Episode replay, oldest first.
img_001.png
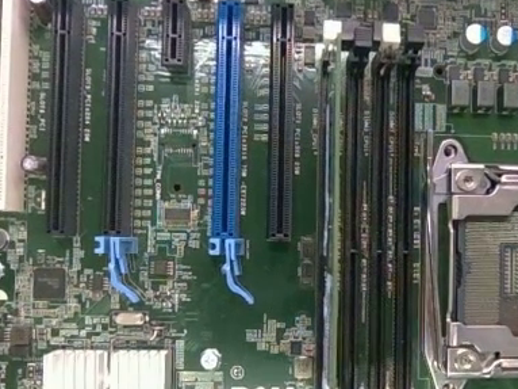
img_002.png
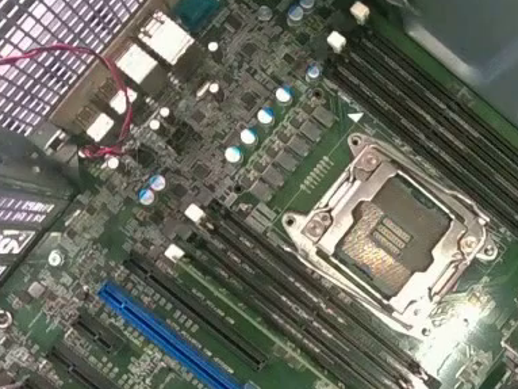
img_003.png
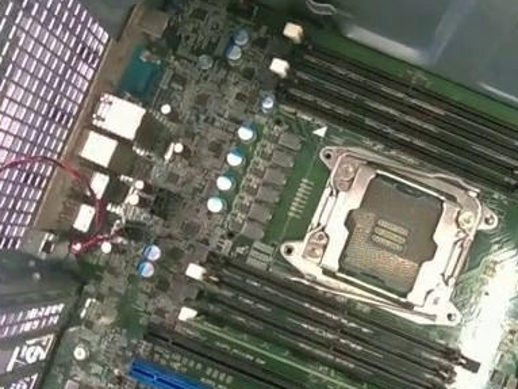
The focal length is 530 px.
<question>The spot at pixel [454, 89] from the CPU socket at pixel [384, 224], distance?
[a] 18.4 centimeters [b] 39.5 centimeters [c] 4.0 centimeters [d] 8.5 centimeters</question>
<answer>[d] 8.5 centimeters</answer>
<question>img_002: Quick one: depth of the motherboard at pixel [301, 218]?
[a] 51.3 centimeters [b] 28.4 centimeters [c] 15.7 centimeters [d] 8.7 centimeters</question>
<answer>[b] 28.4 centimeters</answer>
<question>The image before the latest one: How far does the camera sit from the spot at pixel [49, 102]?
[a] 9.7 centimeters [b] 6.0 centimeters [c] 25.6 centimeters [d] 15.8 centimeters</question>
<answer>[c] 25.6 centimeters</answer>
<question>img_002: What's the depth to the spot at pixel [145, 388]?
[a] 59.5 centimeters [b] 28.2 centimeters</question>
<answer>[b] 28.2 centimeters</answer>
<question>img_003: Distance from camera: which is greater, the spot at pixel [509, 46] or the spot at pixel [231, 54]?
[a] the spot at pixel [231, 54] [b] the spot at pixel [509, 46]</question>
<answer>[a] the spot at pixel [231, 54]</answer>
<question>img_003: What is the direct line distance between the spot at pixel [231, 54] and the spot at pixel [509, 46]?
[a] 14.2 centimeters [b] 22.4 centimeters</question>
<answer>[a] 14.2 centimeters</answer>
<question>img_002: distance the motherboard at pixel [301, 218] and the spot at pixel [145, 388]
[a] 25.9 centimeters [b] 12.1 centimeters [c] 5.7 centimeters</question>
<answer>[b] 12.1 centimeters</answer>
